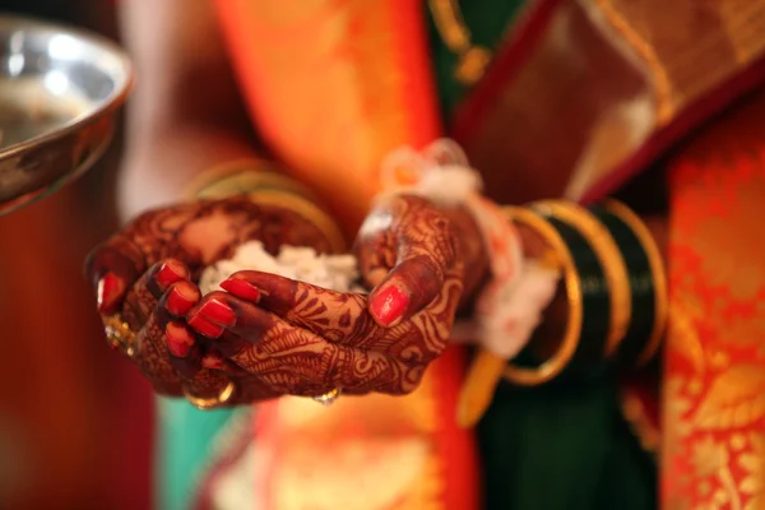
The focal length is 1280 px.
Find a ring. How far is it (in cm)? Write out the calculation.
Position in the image: (211, 399)
Edges: (189, 402), (233, 393)
Apparent size = sqrt((233 - 189)^2 + (402 - 393)^2) = 45 px
True size: about 1.6 cm
Depth = focal length * true size / apparent size = 1280 * 1.6 / 45 = 45.5 cm
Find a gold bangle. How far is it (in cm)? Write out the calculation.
Position in the image: (571, 296)
Edges: (551, 225), (551, 379)
Apparent size = 379 - 225 = 154 px
True size: about 6.0 cm
Depth = focal length * true size / apparent size = 1280 * 6.0 / 154 = 49.9 cm
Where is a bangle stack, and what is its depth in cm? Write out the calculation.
Position in the image: (596, 291)
Edges: (589, 374), (603, 203)
Apparent size = sqrt((603 - 589)^2 + (374 - 203)^2) = 172 px
True size: about 6.7 cm
Depth = focal length * true size / apparent size = 1280 * 6.7 / 172 = 49.9 cm
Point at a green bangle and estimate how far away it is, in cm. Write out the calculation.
Position in the image: (635, 286)
Edges: (620, 218), (638, 356)
Apparent size = sqrt((638 - 620)^2 + (356 - 218)^2) = 139 px
True size: about 5.5 cm
Depth = focal length * true size / apparent size = 1280 * 5.5 / 139 = 50.6 cm
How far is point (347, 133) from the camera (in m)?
0.57
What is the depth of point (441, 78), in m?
0.60
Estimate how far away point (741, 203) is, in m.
0.49
